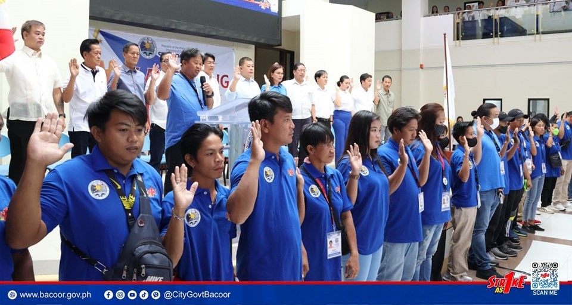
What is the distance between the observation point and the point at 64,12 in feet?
19.9

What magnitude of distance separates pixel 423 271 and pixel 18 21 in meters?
5.02

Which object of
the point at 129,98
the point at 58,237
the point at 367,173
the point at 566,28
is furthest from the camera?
the point at 566,28

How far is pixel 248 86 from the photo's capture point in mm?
6277

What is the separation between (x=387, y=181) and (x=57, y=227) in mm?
2631

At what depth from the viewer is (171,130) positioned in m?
3.77

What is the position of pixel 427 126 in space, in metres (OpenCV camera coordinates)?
(1.00, -0.19, 3.59)

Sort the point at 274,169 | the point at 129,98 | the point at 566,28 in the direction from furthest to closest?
the point at 566,28
the point at 274,169
the point at 129,98

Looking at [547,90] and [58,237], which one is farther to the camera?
[547,90]

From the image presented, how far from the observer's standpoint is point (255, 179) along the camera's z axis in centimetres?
198

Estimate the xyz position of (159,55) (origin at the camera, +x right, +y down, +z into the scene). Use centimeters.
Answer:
(-211, -162, 843)

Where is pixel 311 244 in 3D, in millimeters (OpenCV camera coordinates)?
(125, 441, 2430)

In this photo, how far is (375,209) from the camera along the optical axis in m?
2.78

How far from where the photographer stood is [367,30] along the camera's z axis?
1173cm

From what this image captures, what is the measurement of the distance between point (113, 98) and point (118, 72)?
117 inches

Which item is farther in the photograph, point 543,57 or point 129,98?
point 543,57

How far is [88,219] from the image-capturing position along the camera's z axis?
5.03ft

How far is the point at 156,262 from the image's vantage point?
150cm

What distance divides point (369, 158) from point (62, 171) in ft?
5.86

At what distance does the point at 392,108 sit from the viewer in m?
10.4

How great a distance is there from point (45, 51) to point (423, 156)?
4.64m

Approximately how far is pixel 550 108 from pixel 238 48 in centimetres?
944

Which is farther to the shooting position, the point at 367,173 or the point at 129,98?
the point at 367,173
